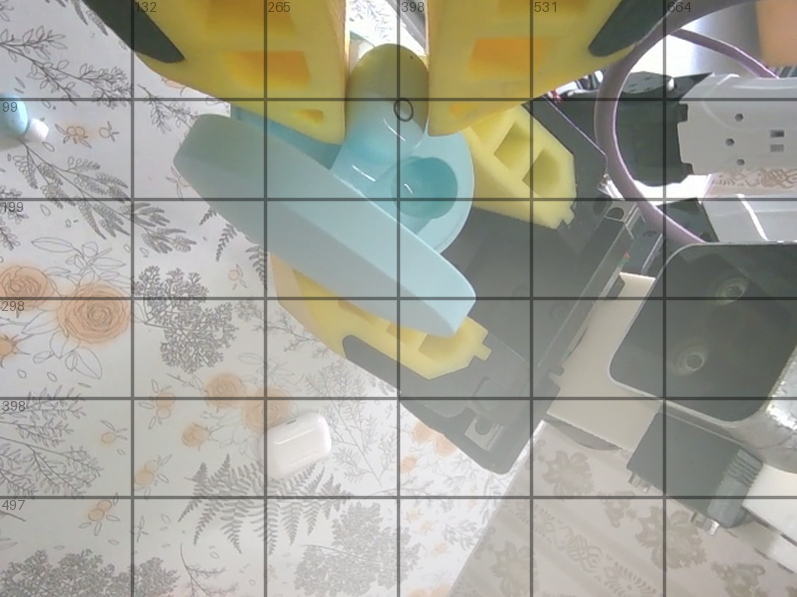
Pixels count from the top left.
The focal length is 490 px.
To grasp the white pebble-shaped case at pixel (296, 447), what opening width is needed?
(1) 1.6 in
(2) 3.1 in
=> 1
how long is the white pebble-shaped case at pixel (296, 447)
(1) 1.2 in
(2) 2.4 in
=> 2
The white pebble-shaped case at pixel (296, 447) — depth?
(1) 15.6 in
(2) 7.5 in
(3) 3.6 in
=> 1
